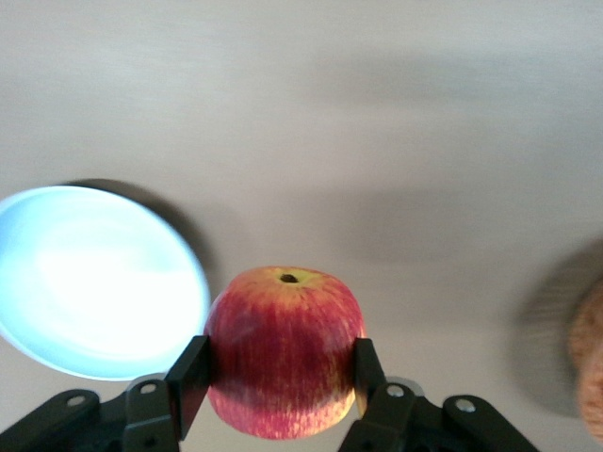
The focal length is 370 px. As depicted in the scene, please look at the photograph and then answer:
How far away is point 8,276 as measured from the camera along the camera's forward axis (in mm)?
324

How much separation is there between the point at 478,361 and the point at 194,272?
1.002ft

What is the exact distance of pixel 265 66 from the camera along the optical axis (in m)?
0.273

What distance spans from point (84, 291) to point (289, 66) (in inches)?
10.76

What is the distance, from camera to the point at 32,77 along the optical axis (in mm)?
274

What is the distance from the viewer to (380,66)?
0.274m

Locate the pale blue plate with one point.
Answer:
(95, 282)

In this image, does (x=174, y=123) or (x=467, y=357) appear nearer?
(x=174, y=123)

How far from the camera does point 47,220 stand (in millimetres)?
308

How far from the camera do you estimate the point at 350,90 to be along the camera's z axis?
0.280 metres

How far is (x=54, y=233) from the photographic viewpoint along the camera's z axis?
1.030 ft

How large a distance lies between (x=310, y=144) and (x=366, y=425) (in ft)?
0.777

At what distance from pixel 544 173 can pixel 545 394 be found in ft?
0.850

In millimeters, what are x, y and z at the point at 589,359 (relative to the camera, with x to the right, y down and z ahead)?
(241, 109, 306)

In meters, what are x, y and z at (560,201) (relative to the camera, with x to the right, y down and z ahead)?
(0.223, -0.025, 0.316)

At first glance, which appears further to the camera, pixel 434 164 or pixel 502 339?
pixel 502 339

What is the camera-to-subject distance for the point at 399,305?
35.7 cm

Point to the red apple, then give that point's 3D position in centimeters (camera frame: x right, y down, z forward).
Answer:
(283, 348), at (-0.7, 4.2, 12.8)

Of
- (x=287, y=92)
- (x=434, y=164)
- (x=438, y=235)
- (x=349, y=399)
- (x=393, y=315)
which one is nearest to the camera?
(x=349, y=399)
